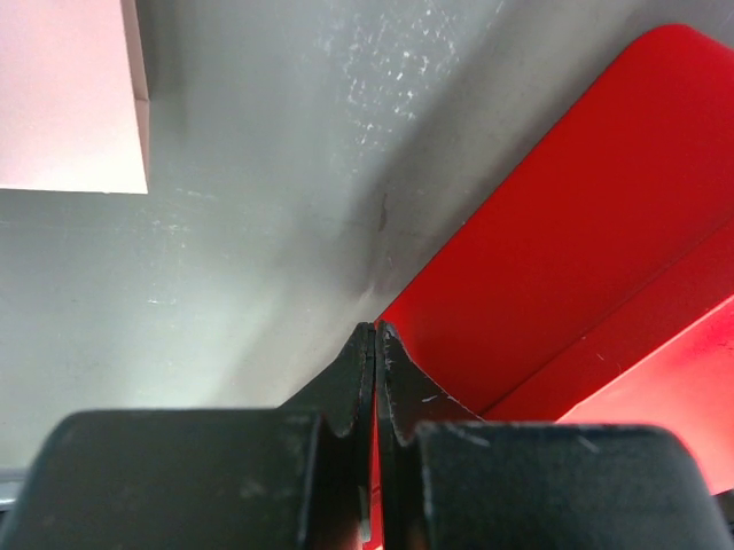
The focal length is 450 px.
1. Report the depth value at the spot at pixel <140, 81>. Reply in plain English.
The distance from the camera to the spot at pixel <140, 81> is 3.4 in.
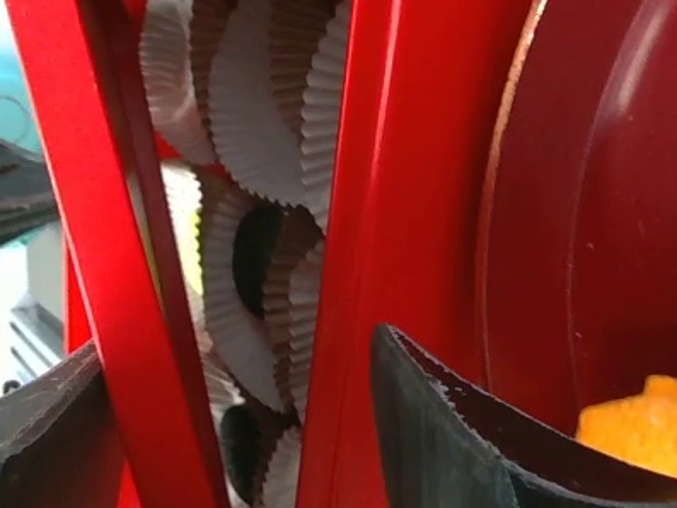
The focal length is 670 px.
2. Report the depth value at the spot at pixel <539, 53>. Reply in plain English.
The distance from the camera to the spot at pixel <539, 53> is 6.2 in.
